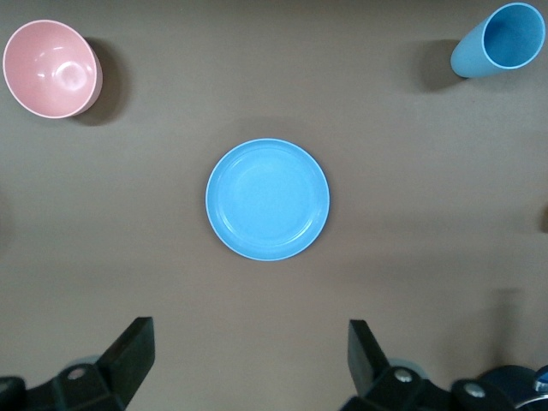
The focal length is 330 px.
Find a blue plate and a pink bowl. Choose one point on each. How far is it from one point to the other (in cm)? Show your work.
Blue plate: at (267, 193), depth ≈ 54.9 cm
Pink bowl: at (52, 68), depth ≈ 51.1 cm
Offset across the image ≈ 38.6 cm
Depth offset = 54.9 - 51.1 = 3.8 cm
Straight-line distance = √(offset across the image² + depth offset²) = √(38.6² + 3.8²) = 38.8 cm
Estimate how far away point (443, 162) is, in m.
0.540
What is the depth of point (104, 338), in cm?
59.6
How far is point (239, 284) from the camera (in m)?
0.578
